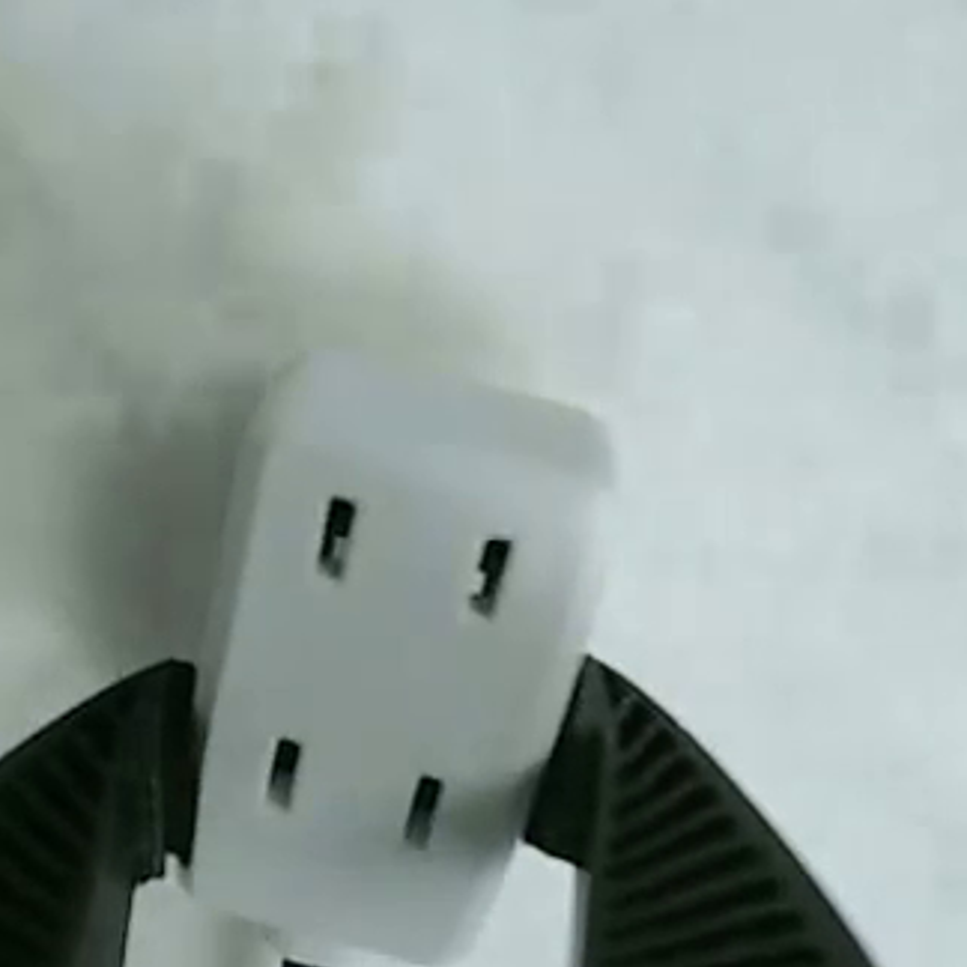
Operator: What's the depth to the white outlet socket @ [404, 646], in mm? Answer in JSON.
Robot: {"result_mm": 119}
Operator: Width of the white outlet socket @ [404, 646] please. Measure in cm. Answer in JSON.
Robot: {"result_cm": 3.3}
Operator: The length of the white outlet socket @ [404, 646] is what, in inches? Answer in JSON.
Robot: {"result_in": 2.2}
